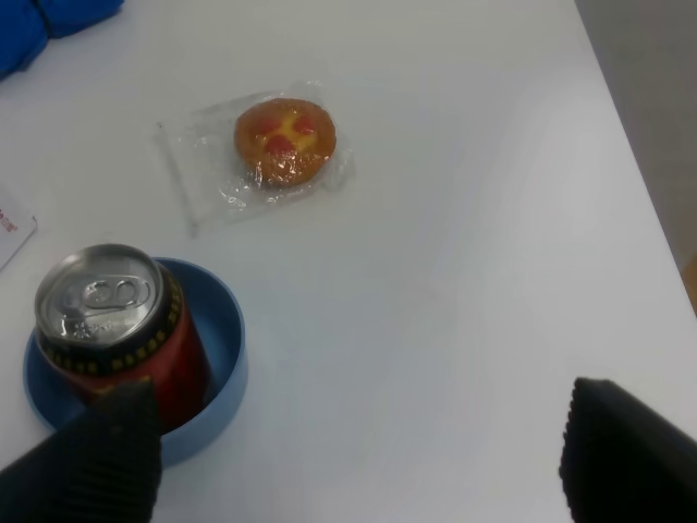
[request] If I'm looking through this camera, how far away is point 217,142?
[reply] The z-distance from the camera to point 217,142 is 50.4 centimetres.
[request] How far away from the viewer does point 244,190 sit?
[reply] The distance between the camera and point 244,190 comes out to 47.4 centimetres.
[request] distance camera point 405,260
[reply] Point 405,260 is at a depth of 44.2 centimetres.
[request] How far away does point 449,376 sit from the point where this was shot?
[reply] From the lens, point 449,376 is about 39.1 centimetres away.
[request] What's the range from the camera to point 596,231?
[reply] Measured from the camera, point 596,231 is 45.6 centimetres away.
